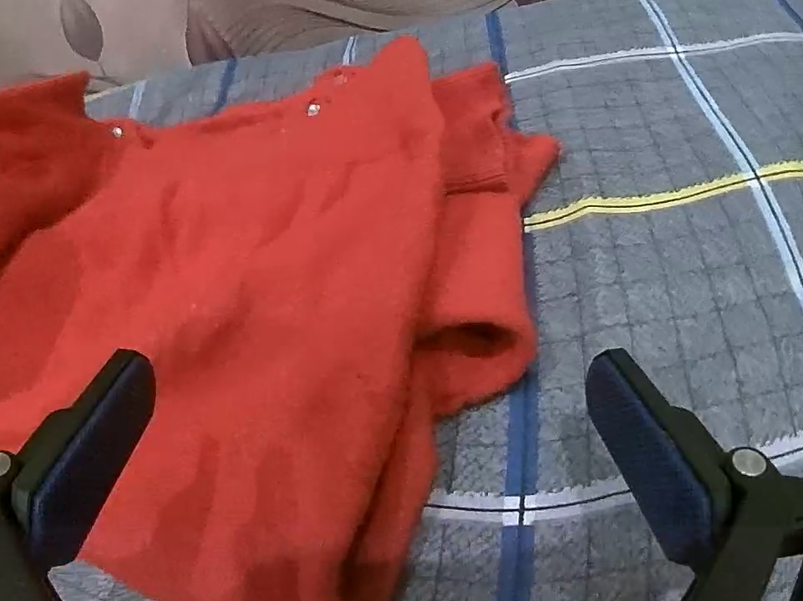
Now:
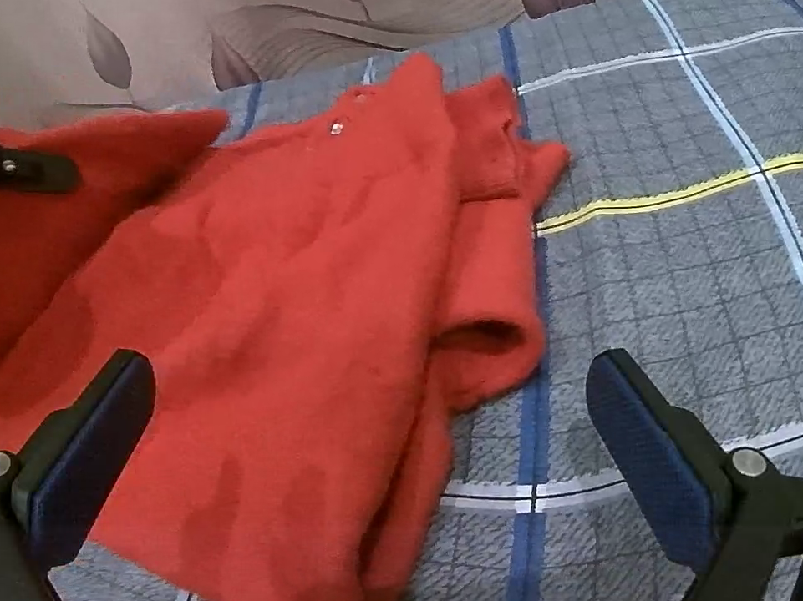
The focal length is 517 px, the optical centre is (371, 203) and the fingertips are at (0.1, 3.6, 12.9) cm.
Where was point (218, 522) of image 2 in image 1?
[187, 531]
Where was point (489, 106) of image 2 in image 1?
[478, 94]
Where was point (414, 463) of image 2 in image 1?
[398, 471]
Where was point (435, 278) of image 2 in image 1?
[422, 274]
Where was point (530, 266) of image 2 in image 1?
[519, 264]
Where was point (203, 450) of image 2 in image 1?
[172, 450]
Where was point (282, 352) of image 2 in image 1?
[256, 348]
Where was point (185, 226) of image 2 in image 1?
[150, 209]
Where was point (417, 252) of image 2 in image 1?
[403, 246]
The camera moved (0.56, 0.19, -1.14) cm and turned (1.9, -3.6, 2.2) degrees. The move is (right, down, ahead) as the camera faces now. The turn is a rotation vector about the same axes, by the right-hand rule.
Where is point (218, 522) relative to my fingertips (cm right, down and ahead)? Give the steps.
Match in image 1: (187, 531)
Lens distortion: too large to triangulate
Estimated depth ~ 12.6 cm
Right of the camera ~ -4.5 cm
Down from the camera ~ 9.4 cm
Offset = (right, down, depth) - fingertips = (-4.5, 9.4, 12.6) - (0.1, 3.6, 12.9) = (-4.6, 5.8, -0.3) cm
Would the fingertips close on that exact spot? no
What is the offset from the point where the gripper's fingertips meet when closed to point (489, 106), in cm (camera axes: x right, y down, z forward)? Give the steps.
Match in image 1: (478, 94)
Lens distortion: small
Corrected for the turn = (478, 94) rotated by (-1.9, 3.6, -2.2) degrees = (508, 106)
Disparity in x = 508 - 489 = 19 px
Pixels from centre = 508 - 371 = 137 px
Depth = (focal length * move right - pixels from centre * move ahead) / disparity = (517 * 0.56 - 137 * (-1.14)) / 19 = (289.52 - (-156.18)) / 19 = 445.7 / 19 = 23.5 cm
Right of the camera ~ 5.5 cm
Down from the camera ~ -4.6 cm
Offset = (right, down, depth) - fingertips = (5.5, -4.6, 23.5) - (0.1, 3.6, 12.9) = (5.4, -8.2, 10.6) cm
Would the fingertips close on that exact spot? no
